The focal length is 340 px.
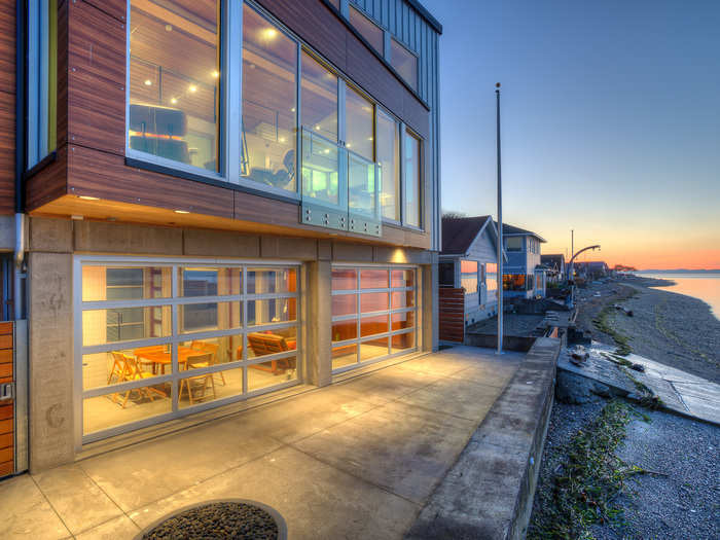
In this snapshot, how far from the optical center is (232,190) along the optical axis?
4.39m

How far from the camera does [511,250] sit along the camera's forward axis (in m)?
30.4

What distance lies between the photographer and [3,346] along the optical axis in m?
3.68

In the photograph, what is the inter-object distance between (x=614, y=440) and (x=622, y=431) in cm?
73

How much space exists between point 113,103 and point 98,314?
291cm

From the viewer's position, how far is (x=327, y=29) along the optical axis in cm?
625

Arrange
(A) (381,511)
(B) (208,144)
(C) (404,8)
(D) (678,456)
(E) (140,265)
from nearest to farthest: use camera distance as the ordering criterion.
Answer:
1. (A) (381,511)
2. (B) (208,144)
3. (E) (140,265)
4. (D) (678,456)
5. (C) (404,8)

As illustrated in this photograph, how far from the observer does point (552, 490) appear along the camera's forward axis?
15.7 ft

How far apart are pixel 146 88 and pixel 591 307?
128 feet

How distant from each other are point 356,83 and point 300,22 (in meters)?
1.80

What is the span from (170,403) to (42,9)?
535 centimetres

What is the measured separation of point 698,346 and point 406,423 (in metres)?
24.1

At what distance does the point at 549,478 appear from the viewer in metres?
5.11

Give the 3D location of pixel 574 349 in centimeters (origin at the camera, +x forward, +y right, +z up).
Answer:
(1329, 838, -309)

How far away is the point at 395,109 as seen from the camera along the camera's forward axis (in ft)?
28.9

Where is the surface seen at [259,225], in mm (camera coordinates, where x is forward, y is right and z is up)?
(5035, -1484, 655)

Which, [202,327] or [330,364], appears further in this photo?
[330,364]

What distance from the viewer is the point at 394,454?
4.39 meters

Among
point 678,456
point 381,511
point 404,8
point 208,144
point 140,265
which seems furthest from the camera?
point 404,8

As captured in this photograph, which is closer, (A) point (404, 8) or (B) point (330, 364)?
(B) point (330, 364)

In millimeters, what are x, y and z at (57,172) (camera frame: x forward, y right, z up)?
(3092, -2753, 888)

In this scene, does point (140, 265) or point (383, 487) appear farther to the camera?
point (140, 265)

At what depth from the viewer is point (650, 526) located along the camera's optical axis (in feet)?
13.8
